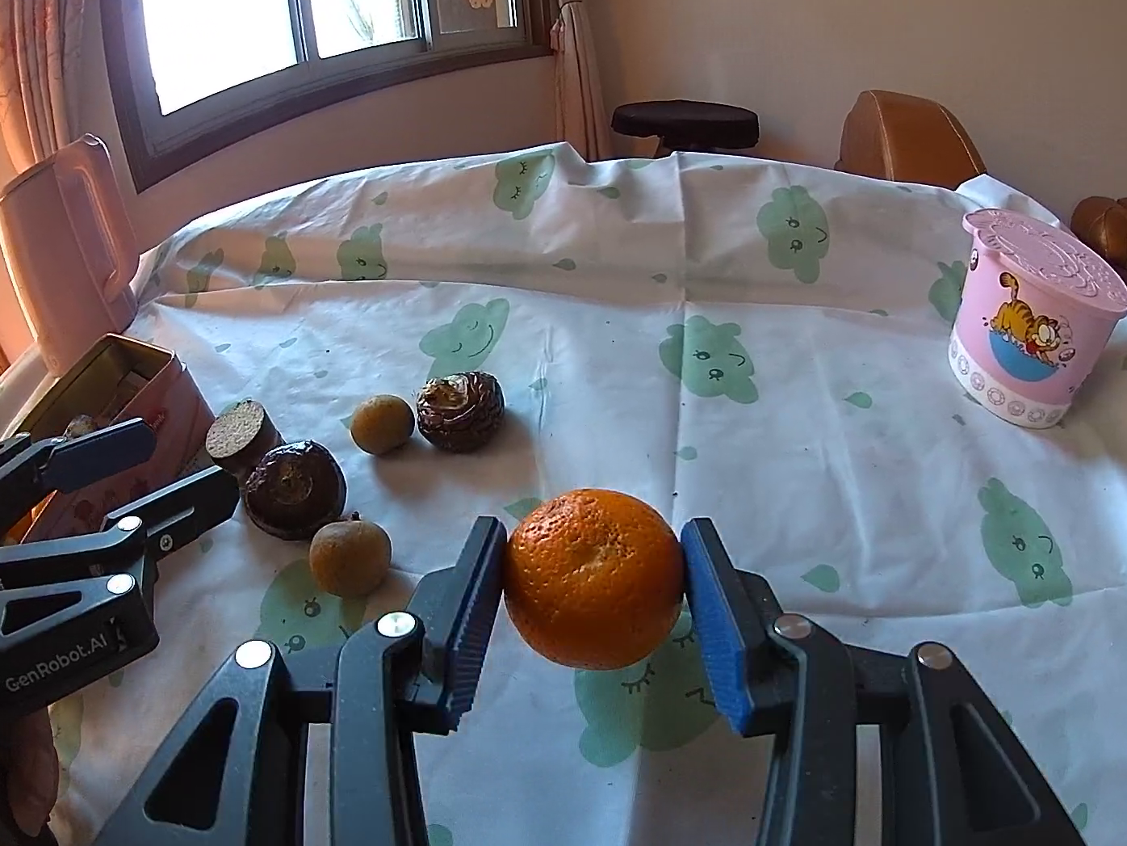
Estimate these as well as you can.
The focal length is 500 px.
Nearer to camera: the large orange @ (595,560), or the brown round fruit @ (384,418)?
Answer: the large orange
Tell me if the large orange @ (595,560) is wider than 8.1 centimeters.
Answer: nope
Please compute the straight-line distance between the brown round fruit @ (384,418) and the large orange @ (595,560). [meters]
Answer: 0.122 meters
